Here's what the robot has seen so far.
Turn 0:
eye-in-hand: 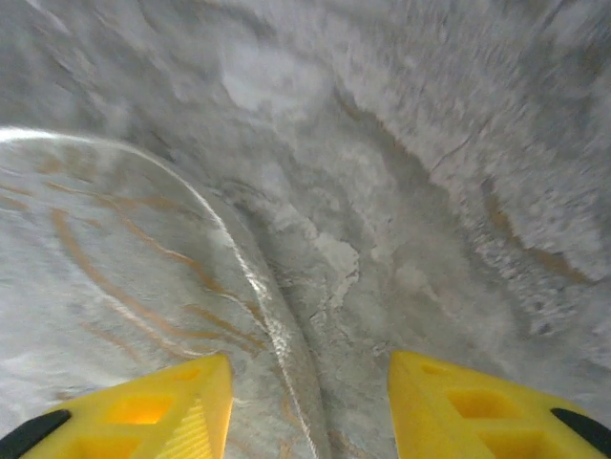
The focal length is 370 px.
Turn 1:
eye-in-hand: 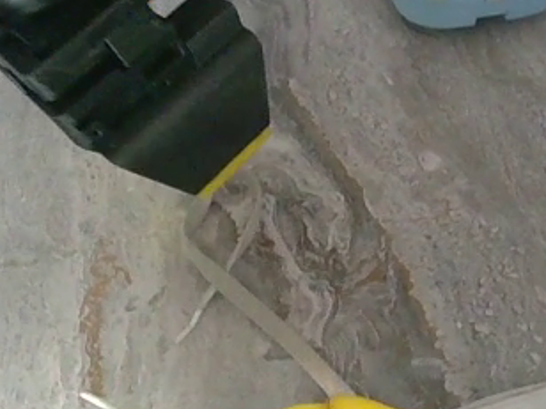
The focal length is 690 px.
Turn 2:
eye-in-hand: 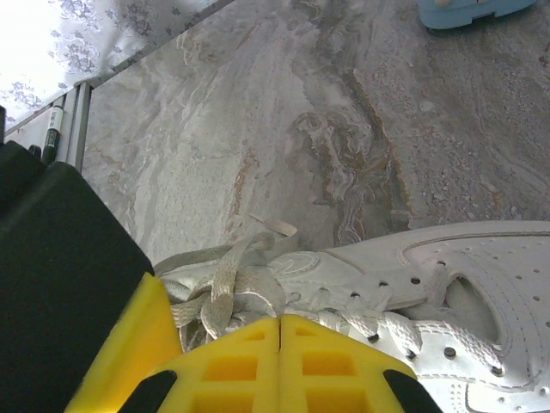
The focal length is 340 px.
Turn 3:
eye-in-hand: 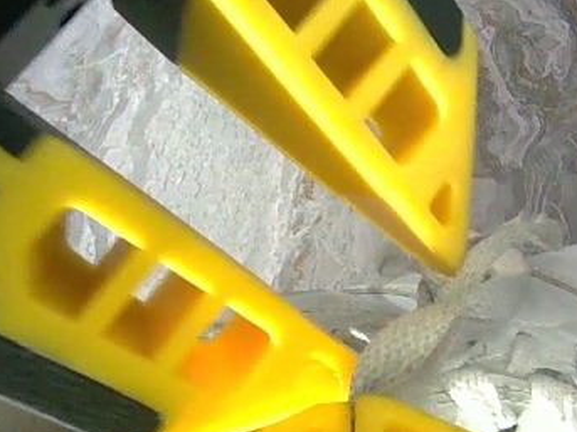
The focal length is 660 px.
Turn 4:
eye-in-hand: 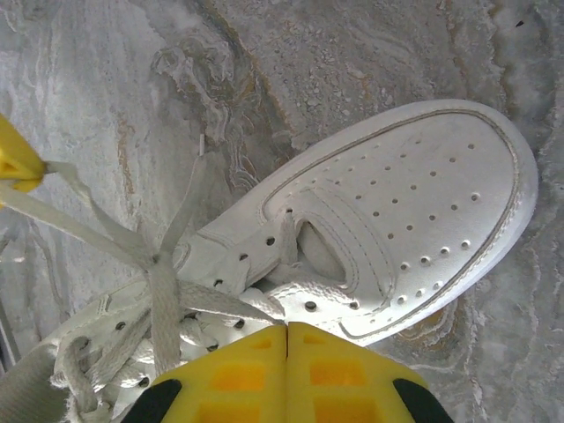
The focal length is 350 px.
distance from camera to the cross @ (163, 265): 13.4 centimetres
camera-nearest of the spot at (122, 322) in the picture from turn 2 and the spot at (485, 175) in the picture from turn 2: The spot at (122, 322) in the picture from turn 2
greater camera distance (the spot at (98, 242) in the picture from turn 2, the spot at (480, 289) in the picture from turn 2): The spot at (480, 289) in the picture from turn 2
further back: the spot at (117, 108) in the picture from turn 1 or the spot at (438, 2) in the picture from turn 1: The spot at (438, 2) in the picture from turn 1
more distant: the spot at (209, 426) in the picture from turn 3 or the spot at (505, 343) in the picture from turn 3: The spot at (505, 343) in the picture from turn 3
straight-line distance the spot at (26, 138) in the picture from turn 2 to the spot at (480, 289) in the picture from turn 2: 64.0 centimetres
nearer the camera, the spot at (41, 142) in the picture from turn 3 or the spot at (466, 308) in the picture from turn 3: The spot at (41, 142) in the picture from turn 3
